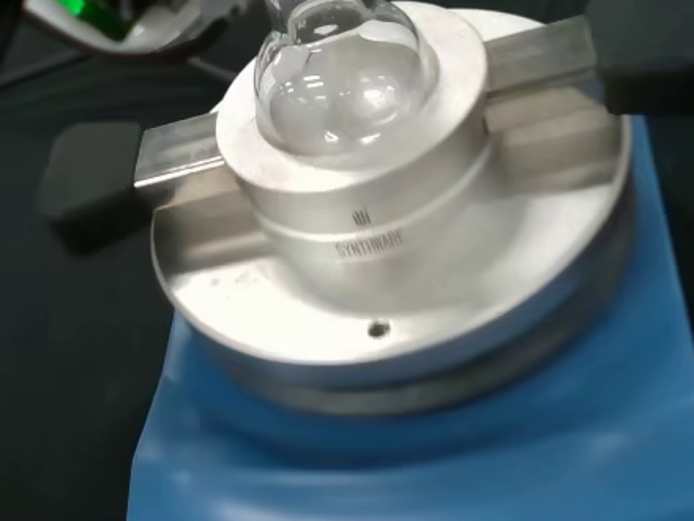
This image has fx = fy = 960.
Would point (141,406) be farther from the viewpoint than point (21,288)?
No

I'm trying to figure out if point (399,71) or point (685,157) is closer to the camera. Which?
Point (399,71)

Along the viewing direction, how far away is point (141,382) in cm?
37.1 cm

